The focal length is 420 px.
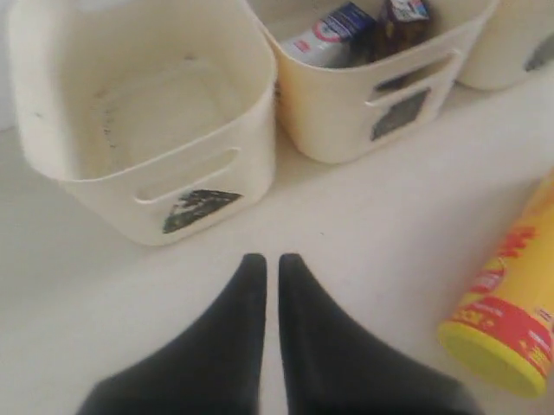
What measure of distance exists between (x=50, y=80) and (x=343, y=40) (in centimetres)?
27.9

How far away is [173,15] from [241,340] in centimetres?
44.8

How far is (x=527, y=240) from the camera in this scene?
29.4 cm

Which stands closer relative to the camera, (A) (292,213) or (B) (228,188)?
(B) (228,188)

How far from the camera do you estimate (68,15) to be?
412 millimetres

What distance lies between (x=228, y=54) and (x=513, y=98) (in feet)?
0.957

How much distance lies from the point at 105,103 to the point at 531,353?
0.458 m

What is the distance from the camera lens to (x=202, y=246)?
0.393 meters

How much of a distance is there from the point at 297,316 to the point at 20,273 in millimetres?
403

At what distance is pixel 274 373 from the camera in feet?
1.084

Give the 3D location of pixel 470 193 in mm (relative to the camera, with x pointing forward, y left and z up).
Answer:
(389, -177, -4)

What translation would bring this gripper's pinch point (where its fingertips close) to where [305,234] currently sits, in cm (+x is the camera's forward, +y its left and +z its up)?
(26.7, -2.6, -1.0)

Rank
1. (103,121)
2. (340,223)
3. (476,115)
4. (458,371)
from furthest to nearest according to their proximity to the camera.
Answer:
(103,121) > (476,115) > (340,223) > (458,371)

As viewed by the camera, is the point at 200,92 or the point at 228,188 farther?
the point at 200,92

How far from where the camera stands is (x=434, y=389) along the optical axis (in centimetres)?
5.4

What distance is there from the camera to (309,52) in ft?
1.413

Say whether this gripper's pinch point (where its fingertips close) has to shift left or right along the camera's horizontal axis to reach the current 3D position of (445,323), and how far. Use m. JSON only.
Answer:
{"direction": "right", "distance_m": 0.115}

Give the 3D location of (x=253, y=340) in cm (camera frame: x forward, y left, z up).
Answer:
(7.3, 0.4, -2.6)

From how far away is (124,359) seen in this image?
1.146ft

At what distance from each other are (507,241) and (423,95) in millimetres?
135

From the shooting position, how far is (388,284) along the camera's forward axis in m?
0.355

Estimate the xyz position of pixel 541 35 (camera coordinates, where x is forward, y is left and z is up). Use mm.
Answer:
(372, -230, 132)

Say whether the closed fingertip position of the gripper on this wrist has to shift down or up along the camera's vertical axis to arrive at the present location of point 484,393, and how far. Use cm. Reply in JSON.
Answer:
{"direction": "down", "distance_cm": 11.5}

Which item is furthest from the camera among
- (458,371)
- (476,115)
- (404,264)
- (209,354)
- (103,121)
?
(103,121)

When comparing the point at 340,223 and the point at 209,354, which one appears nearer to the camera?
the point at 209,354

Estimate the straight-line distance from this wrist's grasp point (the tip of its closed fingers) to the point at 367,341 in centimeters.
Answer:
4.9

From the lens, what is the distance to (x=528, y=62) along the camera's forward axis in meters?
0.408
